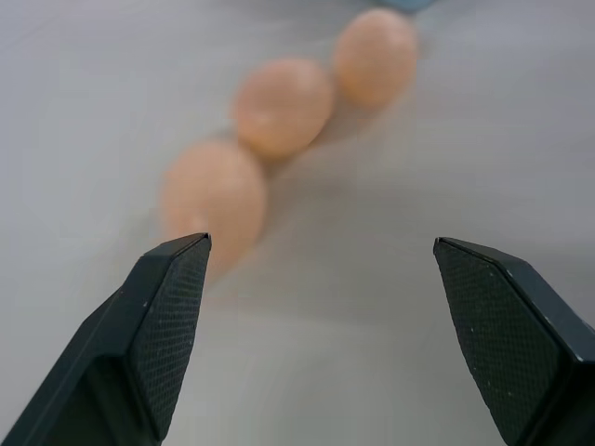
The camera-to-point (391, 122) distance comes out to 177mm.
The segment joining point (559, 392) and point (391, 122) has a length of 142mm.
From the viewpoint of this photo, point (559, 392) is 58mm away.
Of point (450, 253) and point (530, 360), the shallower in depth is point (530, 360).
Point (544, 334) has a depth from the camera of 60mm.
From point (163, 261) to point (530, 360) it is 70mm.
